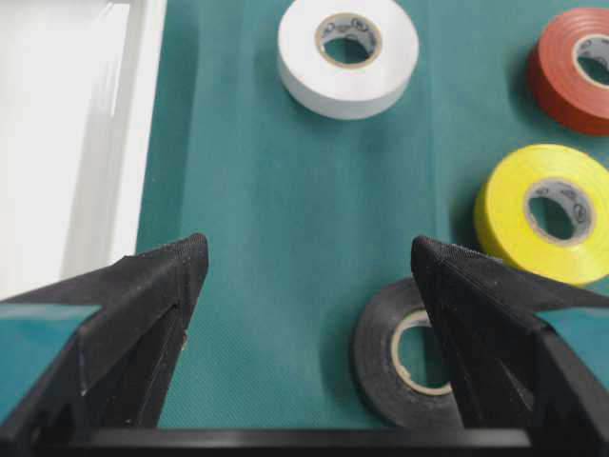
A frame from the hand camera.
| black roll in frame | yes |
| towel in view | no |
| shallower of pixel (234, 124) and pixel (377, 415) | pixel (377, 415) |
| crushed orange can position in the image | not in frame |
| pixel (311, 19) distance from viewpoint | 32.6 cm |
